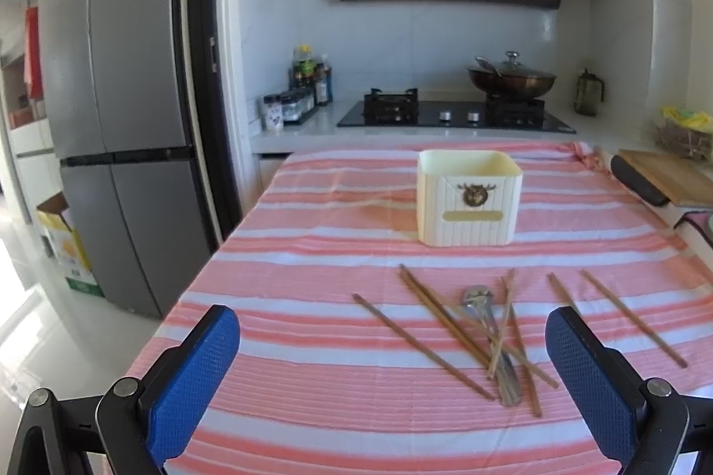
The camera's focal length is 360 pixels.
Input: To bring the wooden chopstick at pixel (357,298) toward the metal spoon at pixel (477,298), should the gripper drag it leftward in the image?
Output: no
Input: If the left and right halves of the photo were swapped, would the metal spoon at pixel (477,298) end up in the left half?
Output: yes
